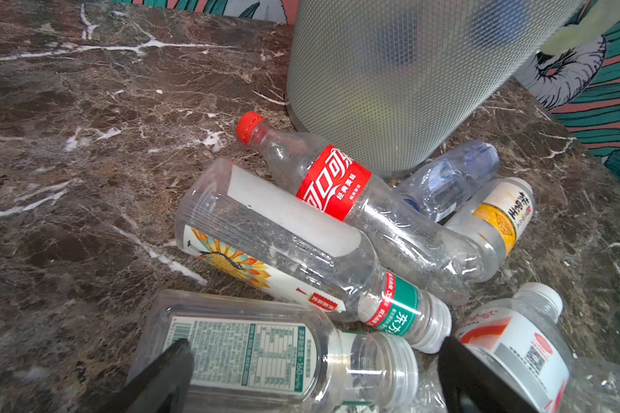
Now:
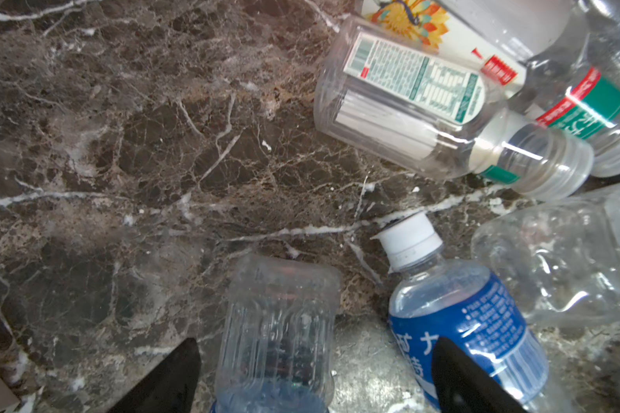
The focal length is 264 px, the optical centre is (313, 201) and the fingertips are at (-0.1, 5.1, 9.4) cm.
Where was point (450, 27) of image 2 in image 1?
[271, 273]
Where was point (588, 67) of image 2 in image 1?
[385, 272]
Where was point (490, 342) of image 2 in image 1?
out of view
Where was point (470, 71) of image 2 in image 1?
[296, 324]
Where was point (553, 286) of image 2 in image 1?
out of view
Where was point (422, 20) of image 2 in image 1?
[245, 267]
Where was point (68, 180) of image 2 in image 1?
out of view
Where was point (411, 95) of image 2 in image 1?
[244, 380]
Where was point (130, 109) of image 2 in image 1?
out of view
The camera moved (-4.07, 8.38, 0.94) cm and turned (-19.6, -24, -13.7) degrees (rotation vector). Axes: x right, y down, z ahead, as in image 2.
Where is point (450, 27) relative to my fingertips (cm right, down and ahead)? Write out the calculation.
Same point in image 1: (271, 273)
Lens distortion: small, but non-square pixels can throw off triangulation
Estimated depth ≈ 15.9 cm
Right of the camera ≈ 8.4 cm
Down from the camera ≈ -9.8 cm
Offset = (right, down, depth) - fingertips = (8.4, -9.8, 15.9) - (-0.1, 5.1, 9.4) = (8.5, -14.9, 6.5) cm
Between the fingers? no
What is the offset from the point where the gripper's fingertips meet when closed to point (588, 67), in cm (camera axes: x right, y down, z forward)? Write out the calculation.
Same point in image 1: (385, 272)
Lens distortion: small, but non-square pixels can throw off triangulation
Estimated depth ≈ 15.6 cm
Right of the camera ≈ 16.4 cm
Down from the camera ≈ -7.4 cm
Offset = (right, down, depth) - fingertips = (16.4, -7.4, 15.6) - (-0.1, 5.1, 9.4) = (16.5, -12.5, 6.2) cm
Between the fingers? no
